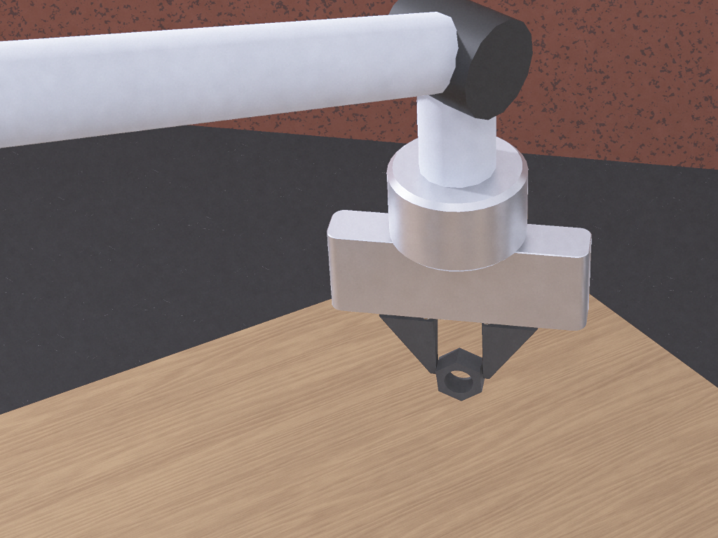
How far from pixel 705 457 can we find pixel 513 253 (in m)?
0.483

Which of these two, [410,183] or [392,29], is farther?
[410,183]

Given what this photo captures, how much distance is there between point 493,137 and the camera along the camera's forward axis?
0.921 metres

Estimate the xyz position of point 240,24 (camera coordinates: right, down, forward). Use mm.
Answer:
(-203, -421, 3054)

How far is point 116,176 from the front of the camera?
3013 millimetres

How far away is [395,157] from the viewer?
0.949 meters

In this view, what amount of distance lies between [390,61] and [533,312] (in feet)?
0.675

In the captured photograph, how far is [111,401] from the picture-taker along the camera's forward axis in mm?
1397

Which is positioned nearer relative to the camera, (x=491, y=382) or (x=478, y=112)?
(x=478, y=112)

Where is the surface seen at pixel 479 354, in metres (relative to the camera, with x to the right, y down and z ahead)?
(0.100, 0.070, 1.469)

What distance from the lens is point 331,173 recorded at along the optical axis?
9.997 ft

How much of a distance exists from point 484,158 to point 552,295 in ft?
0.306

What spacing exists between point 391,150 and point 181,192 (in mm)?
392

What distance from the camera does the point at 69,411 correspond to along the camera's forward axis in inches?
54.52

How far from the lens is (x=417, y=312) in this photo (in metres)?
0.991

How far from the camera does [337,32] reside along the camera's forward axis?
808 mm
